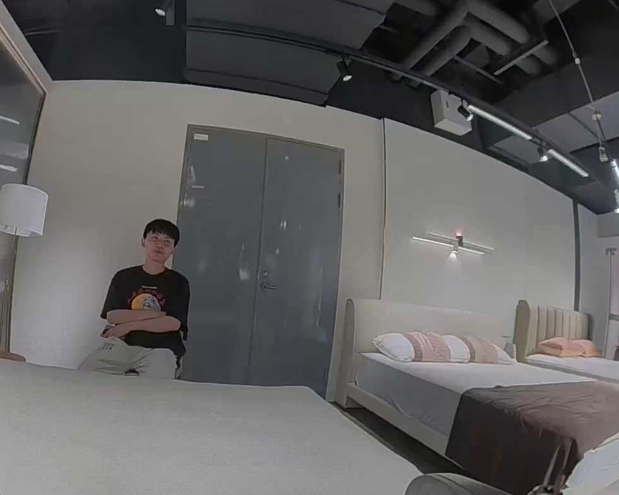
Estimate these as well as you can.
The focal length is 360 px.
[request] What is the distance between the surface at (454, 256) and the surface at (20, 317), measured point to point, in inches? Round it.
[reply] 163 inches.
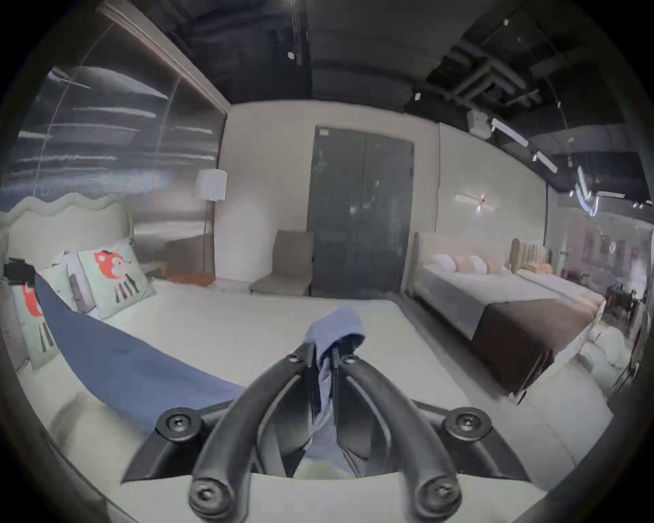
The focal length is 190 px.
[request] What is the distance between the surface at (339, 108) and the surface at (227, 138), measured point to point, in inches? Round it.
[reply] 65 inches.
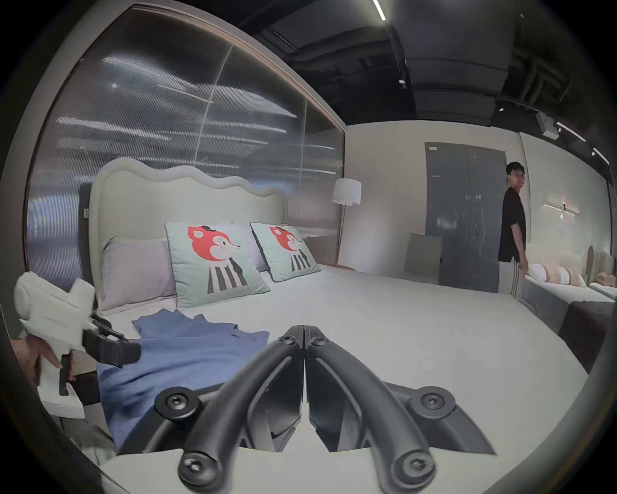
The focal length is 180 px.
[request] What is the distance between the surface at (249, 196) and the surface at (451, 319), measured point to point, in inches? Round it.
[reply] 58 inches.
